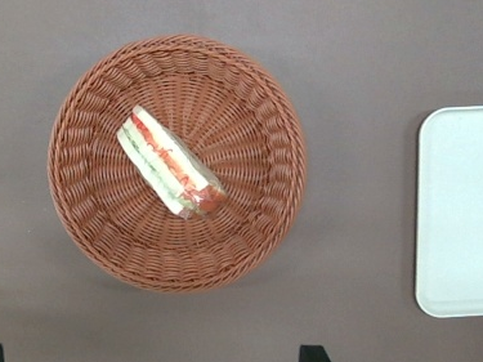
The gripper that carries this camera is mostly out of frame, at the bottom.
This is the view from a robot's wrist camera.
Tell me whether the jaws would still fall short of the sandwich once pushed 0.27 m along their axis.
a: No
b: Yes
b
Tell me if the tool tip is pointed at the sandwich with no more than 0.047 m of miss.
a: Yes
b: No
a
